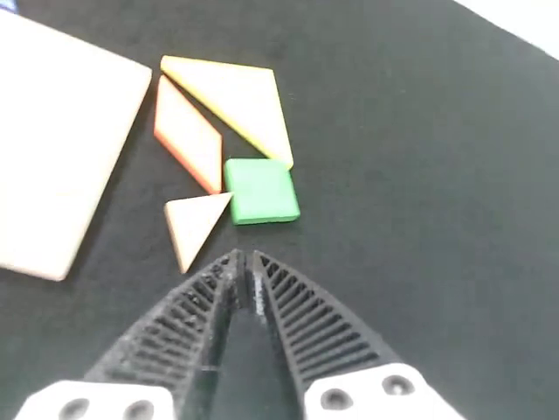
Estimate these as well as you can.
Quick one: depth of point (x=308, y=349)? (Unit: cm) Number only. 9
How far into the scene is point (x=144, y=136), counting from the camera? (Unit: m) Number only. 0.21
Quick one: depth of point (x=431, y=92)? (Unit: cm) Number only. 33
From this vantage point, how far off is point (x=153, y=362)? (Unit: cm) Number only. 8
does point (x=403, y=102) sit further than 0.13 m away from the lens Yes
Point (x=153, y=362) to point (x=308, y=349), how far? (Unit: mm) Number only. 33
